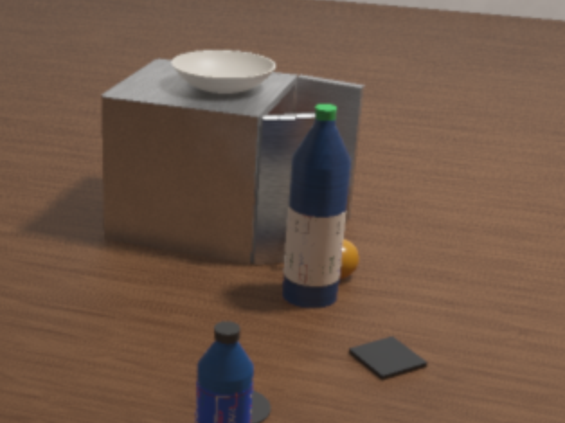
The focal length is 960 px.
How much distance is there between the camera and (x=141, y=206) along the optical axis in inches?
64.55

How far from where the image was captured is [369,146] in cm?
221.4

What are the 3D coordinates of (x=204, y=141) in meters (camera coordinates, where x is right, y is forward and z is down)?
(-0.127, 1.565, -0.114)

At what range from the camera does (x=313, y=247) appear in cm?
146.0

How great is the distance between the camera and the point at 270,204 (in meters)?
1.585

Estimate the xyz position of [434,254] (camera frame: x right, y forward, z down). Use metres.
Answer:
(0.265, 1.711, 0.076)

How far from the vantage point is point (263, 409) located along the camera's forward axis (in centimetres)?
123.9

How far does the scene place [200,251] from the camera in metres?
1.643

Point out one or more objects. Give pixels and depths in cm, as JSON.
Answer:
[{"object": "bottle", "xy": [224, 398], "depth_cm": 109.7}, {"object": "bowl", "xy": [224, 67], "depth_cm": 172.3}, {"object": "tile", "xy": [387, 359], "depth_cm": 136.5}]

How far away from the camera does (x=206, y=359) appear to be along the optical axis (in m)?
1.103

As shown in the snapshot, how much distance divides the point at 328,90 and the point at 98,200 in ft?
1.597

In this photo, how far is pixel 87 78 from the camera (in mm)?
2598

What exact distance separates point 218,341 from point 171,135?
566mm
